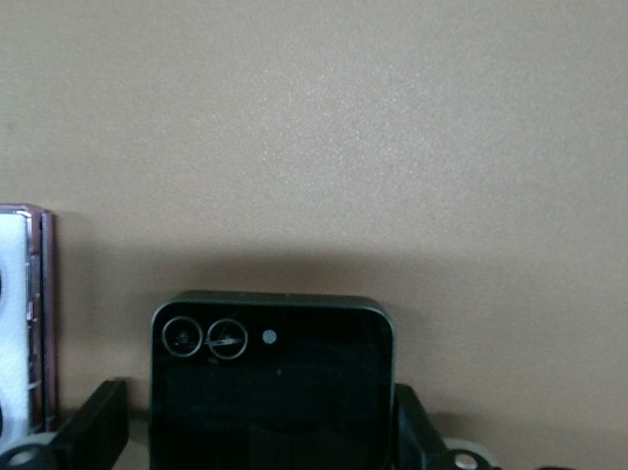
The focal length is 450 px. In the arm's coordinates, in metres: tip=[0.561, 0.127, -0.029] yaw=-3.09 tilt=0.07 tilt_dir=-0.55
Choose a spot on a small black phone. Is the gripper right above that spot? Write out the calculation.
Small black phone: at (271, 394)
Spot straight below the gripper: (257, 394)
Gap right in the image: about 0.008 m
Gap up in the image: about 0.014 m
Image right, in the arm's axes = (cos(yaw), sin(yaw)) = (cos(-3.09), sin(-3.09)) = (-0.999, -0.052)
Image up, in the arm's axes = (-sin(yaw), cos(yaw)) = (0.052, -0.999)
Move = gap right * image right + gap up * image up = 0.008 * (-0.999, -0.052) + 0.014 * (0.052, -0.999) = (-0.007, -0.014) m
Goal = tip + move = (0.561, 0.127) + (-0.007, -0.014) = (0.554, 0.113) m
Length of the move = sqrt((-0.007)^2 + (-0.014)^2) = 0.016 m
Lined up (within 0.02 m)? 0.016 < 0.02, so yes
